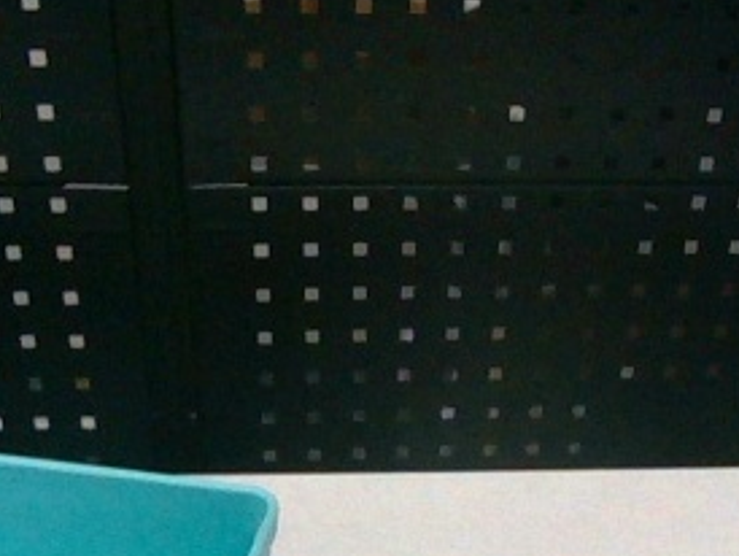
Prompt: What's the z-distance of the point at column 497, row 387 from the camera, in cm?
Response: It's about 89.0 cm away.

Prompt: how far away is the point at column 187, row 406 from the camera in this shot
In cm, please.
Response: I'd say 88.0 cm.

Prompt: Of the two, the point at column 554, row 435 and the point at column 527, row 549, which is closest to the camera?
Response: The point at column 527, row 549 is the nearer one.

Prompt: I'm wondering how far the point at column 503, row 333 is from the point at column 554, row 435. In cm, please.
Response: Roughly 11.0 cm.

Prompt: What is the Euclidean distance between the point at column 600, row 452 and the point at column 497, row 387, in cm?
Response: About 11.1 cm, straight-line.

